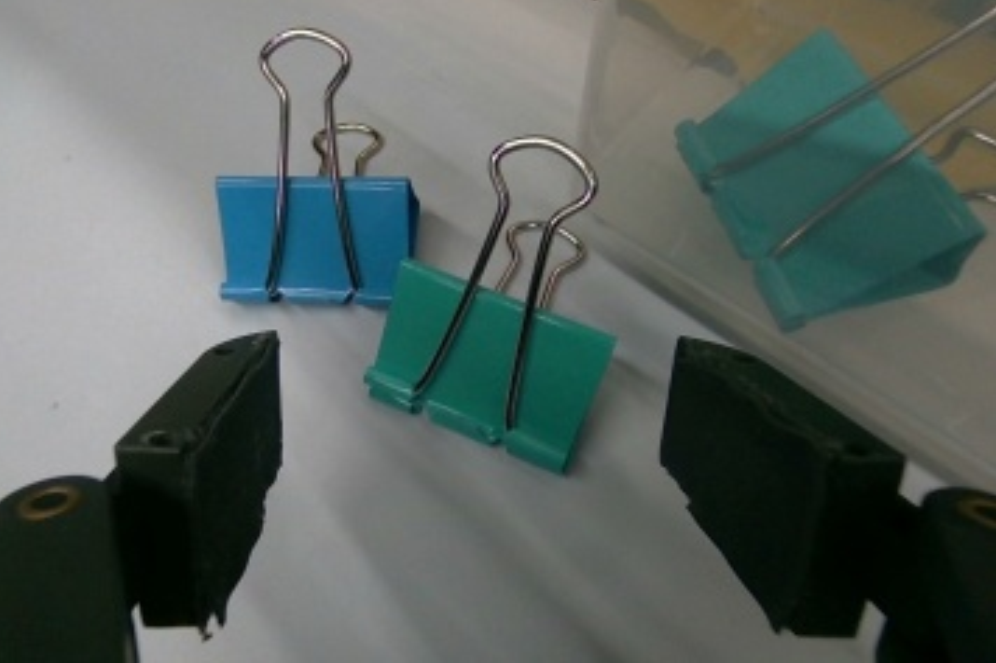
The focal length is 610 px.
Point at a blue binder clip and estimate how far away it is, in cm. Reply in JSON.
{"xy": [320, 233], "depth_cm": 12.9}
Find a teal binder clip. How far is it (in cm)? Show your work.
Position in the image: (857, 227)
Endpoints: (830, 35), (906, 295)
Apparent size = √((906 − 830)² + (295 − 35)²) = 271 px
Actual size ≈ 4.3 cm
Distance = focal length × actual size ÷ apparent size = 610 × 4.3 ÷ 271 = 9.7 cm
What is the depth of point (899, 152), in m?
0.086
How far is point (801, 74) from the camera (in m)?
0.098
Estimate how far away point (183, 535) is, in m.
0.064
